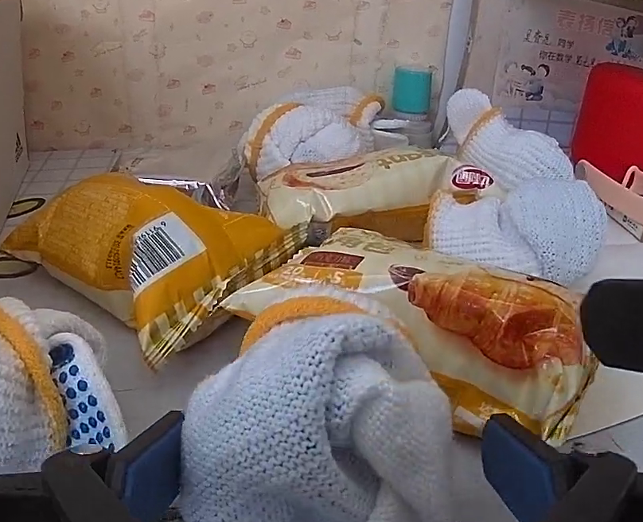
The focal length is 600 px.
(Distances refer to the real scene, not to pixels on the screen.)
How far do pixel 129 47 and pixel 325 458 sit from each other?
34.5 centimetres

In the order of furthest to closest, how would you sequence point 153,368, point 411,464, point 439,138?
point 439,138 > point 153,368 > point 411,464

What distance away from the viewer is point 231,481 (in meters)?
0.115

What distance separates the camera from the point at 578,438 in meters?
0.180

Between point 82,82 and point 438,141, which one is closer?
point 82,82

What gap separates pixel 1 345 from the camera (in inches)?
5.21

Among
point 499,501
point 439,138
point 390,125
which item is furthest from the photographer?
point 439,138

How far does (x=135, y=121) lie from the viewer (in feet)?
1.317

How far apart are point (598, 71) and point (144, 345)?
318 mm

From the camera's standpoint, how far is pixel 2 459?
12.3 centimetres

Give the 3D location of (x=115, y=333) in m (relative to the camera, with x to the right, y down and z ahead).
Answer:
(-0.079, 0.027, 0.216)

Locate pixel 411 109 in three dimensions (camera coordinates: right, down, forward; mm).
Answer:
(63, -107, 405)

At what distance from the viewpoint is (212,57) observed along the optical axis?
0.390 meters

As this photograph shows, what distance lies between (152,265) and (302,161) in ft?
0.434

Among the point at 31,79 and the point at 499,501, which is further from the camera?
the point at 31,79

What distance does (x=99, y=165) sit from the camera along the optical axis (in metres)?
0.374

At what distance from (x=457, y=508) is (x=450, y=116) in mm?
232

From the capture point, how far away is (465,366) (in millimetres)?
166

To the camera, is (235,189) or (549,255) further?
(235,189)

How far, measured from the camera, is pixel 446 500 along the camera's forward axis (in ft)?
0.396

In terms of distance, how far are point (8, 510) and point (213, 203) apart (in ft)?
0.695

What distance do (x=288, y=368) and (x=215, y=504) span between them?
36mm

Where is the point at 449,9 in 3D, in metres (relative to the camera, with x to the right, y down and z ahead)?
(0.091, -0.183, 0.395)
